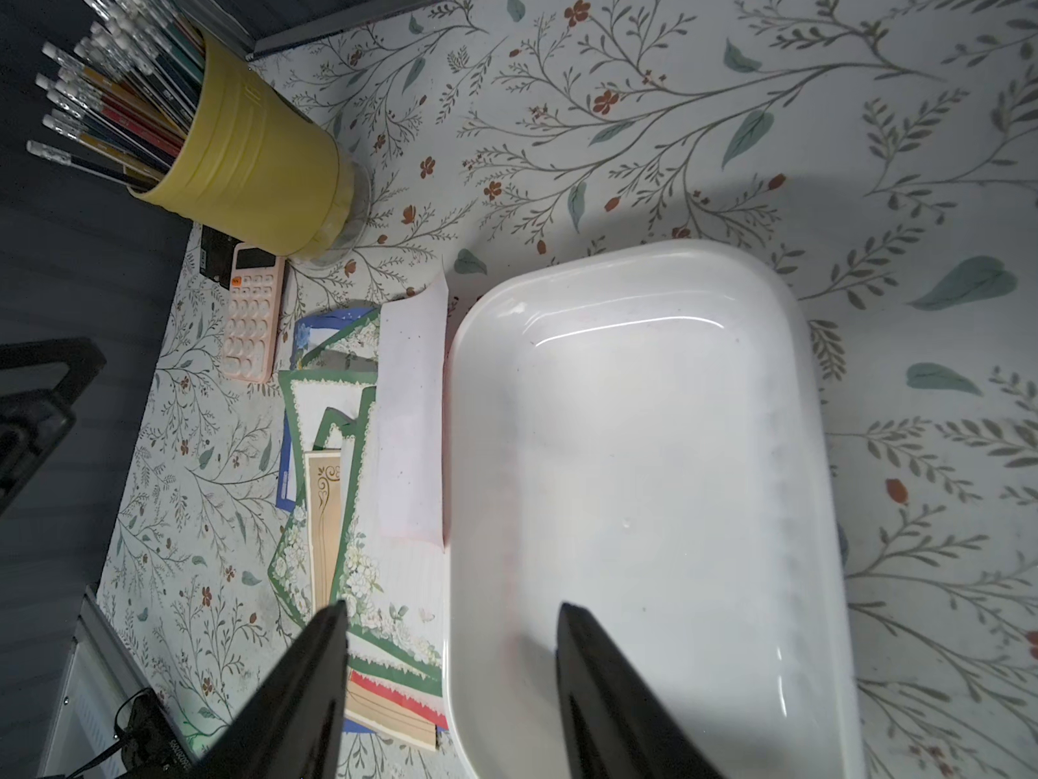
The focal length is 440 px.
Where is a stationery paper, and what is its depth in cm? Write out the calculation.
Location: (412, 320)
Edges: (408, 537), (412, 297)
Span in pixels = sqrt((412 - 408)**2 + (537 - 297)**2) = 240 px
Actual span ~ 14.5 cm
Depth = focal length * actual span / span in pixels = 440 * 14.5 / 240 = 26.6 cm
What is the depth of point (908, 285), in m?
0.197
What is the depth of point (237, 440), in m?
0.463
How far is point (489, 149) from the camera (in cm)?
33.5
